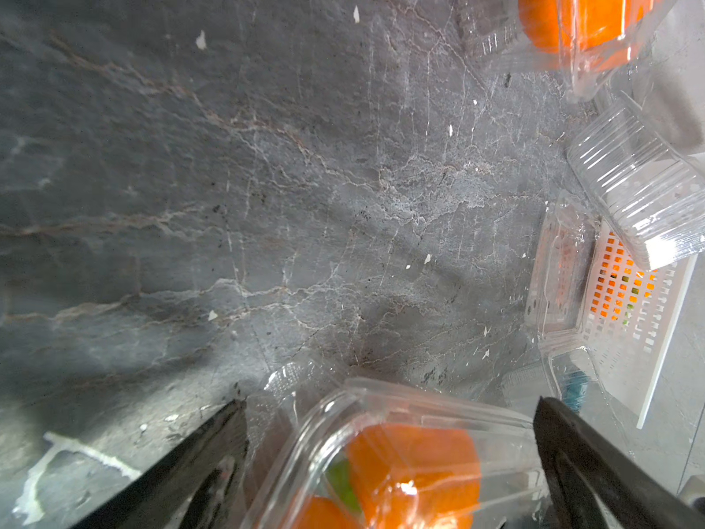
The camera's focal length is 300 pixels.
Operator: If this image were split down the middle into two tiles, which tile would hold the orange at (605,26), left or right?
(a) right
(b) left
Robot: (a) right
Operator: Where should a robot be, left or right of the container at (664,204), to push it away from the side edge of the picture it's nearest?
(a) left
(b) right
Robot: (b) right
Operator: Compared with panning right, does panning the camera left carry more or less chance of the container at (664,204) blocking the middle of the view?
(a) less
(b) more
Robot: (a) less
